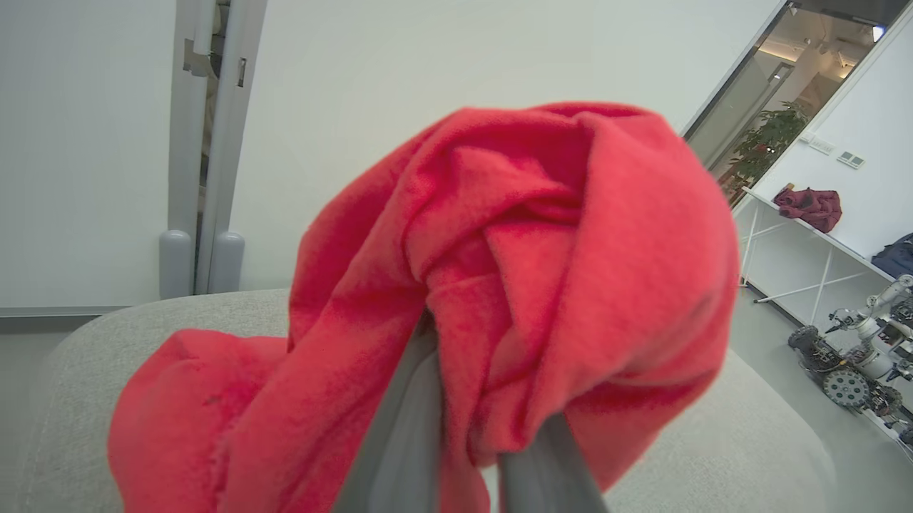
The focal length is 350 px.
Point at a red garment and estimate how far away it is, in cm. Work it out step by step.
Location: (813, 205)
Edges: (805, 222), (809, 188)
Size in the image = sqrt((809 - 805)^2 + (222 - 188)^2) = 34 px
Real size: about 27.2 cm
Distance from the camera = focal length * real size / size in the image = 350 * 27.2 / 34 = 280.0 cm
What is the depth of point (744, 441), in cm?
47.2
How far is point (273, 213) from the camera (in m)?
0.574
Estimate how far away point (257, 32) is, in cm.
41.1
